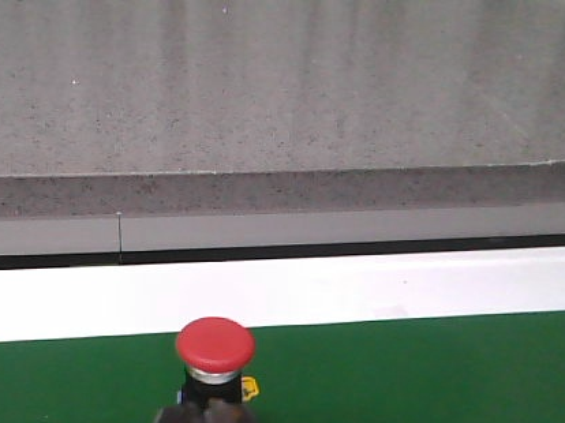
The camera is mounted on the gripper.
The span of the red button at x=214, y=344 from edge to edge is 0.035 m.
